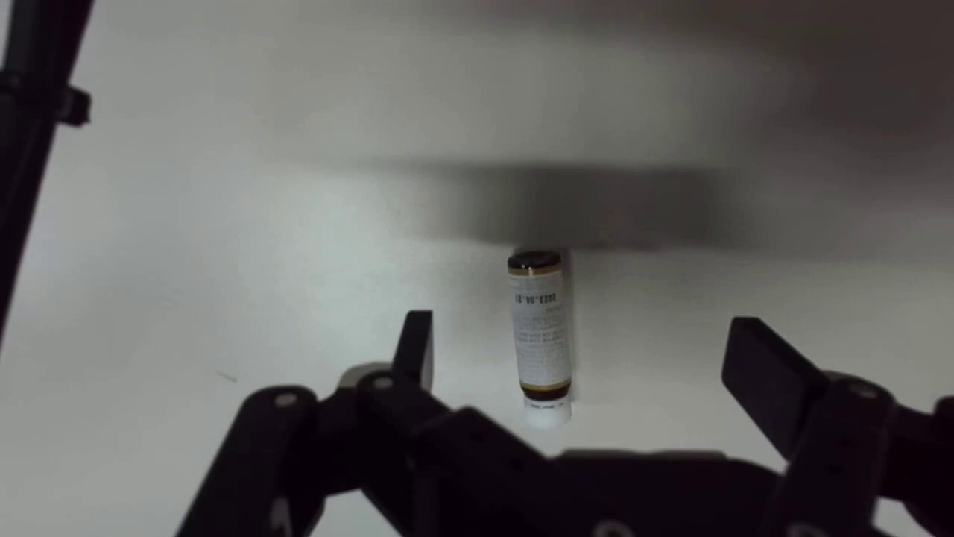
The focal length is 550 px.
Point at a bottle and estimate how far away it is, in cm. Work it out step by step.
Position in the image: (540, 329)
Edge pixels: (534, 251), (549, 428)
Apparent size = √((549 − 534)² + (428 − 251)²) = 178 px
Physical size ≈ 8.5 cm
Depth = focal length × physical size ÷ apparent size = 550 × 8.5 ÷ 178 = 26.3 cm
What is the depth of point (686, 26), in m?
0.233
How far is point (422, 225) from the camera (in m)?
0.257
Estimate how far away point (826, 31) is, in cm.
23.1
